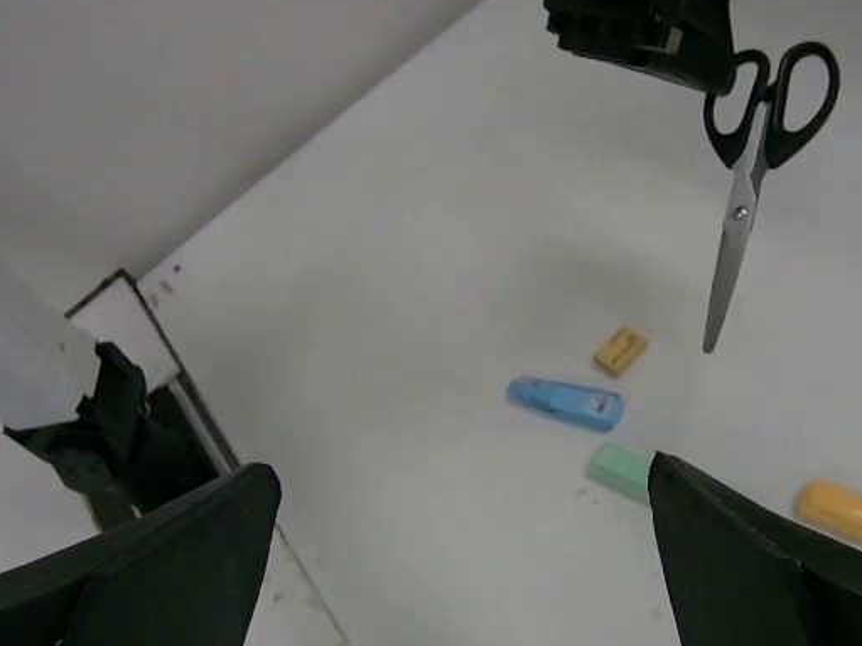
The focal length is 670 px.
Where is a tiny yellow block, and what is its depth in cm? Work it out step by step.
Location: (626, 344)
Edge pixels: (603, 369), (638, 334)
Size in the image = √((638 - 603)² + (369 - 334)²) = 49 px
True size ≈ 3.5 cm
Depth = focal length · true size / size in the image = 670 · 3.5 / 49 = 47.9 cm
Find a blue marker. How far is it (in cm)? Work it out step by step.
Location: (596, 409)
Edge pixels: (507, 392), (622, 414)
Size in the image = √((622 - 507)² + (414 - 392)²) = 117 px
True size ≈ 8.5 cm
Depth = focal length · true size / size in the image = 670 · 8.5 / 117 = 48.7 cm
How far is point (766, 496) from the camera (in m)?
0.40
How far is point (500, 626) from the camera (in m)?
0.41
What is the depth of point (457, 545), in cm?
44.9
